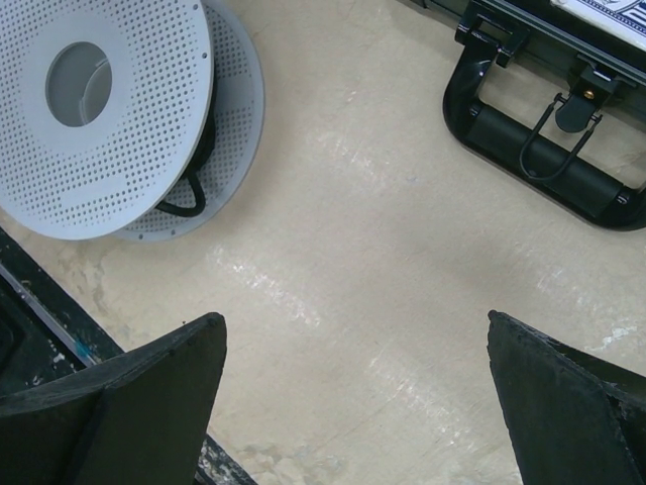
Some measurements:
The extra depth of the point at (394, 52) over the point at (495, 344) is 6.0 in.
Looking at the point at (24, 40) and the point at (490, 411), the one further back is the point at (24, 40).
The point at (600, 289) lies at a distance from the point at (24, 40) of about 15.7 in.
